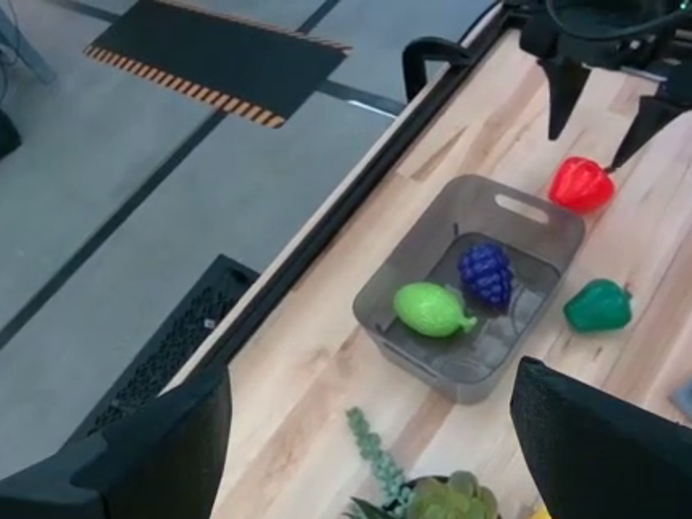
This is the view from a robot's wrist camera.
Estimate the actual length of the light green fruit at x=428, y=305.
Roughly 77 millimeters.

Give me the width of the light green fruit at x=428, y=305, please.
Roughly 49 millimeters.

